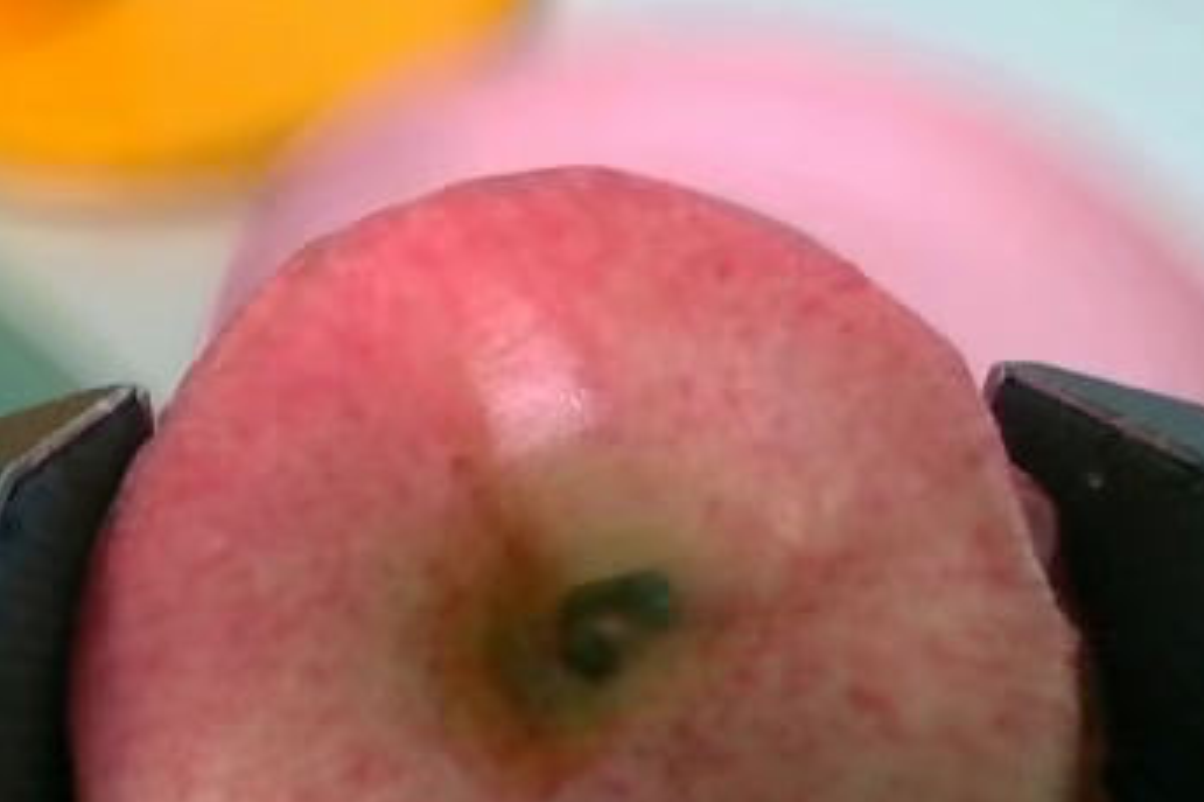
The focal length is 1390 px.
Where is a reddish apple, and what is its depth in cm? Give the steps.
Location: (589, 761)
Edges: (75, 670), (1076, 670)
Apparent size = 1076 - 75 = 1001 px
Real size ≈ 5.4 cm
Distance = focal length × real size / apparent size = 1390 × 5.4 / 1001 = 7.5 cm
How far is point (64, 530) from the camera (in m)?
0.080
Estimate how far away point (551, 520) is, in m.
0.079
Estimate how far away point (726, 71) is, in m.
0.311
